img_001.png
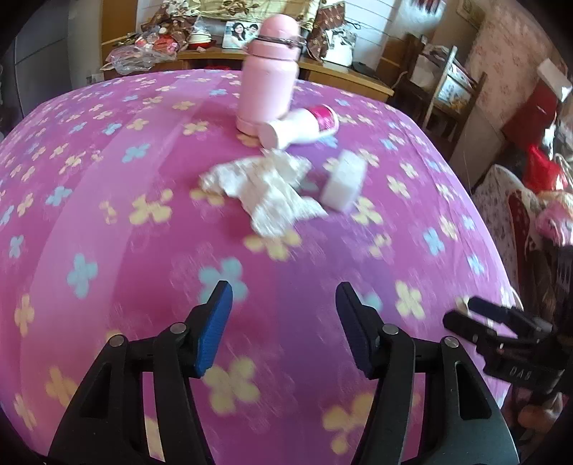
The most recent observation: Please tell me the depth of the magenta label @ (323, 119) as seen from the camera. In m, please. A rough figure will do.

0.25 m

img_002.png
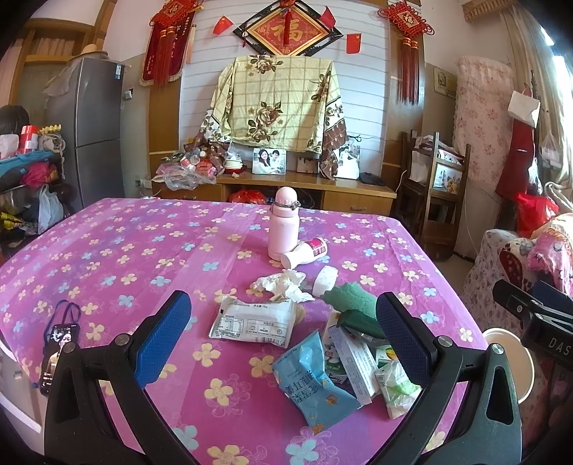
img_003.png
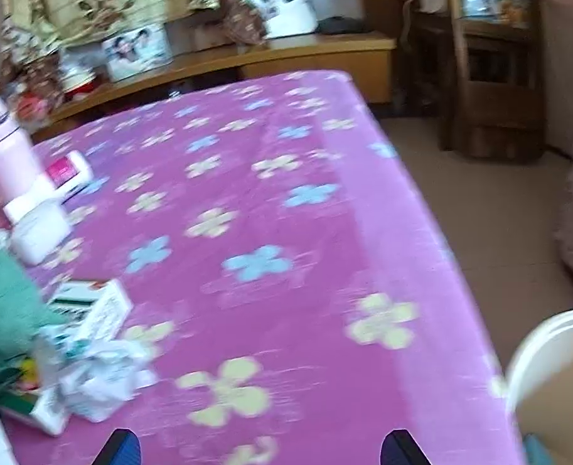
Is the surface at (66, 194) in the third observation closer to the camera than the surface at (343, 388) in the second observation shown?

no

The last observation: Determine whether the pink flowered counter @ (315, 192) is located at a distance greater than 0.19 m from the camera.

yes

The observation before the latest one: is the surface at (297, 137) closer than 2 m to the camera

yes

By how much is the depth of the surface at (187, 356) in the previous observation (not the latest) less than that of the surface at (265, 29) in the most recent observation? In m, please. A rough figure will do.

1.15 m

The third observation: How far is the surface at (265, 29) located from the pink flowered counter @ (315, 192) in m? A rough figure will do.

1.35 m

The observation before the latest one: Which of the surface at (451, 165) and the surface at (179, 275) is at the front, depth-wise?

the surface at (179, 275)

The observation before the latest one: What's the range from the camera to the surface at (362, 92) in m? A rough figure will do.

1.43 m

